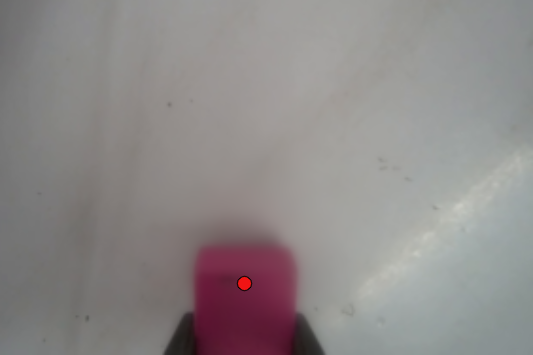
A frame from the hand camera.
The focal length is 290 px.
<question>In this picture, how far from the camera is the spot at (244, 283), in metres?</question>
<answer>about 0.077 m</answer>
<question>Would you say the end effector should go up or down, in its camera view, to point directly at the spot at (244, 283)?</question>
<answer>up</answer>
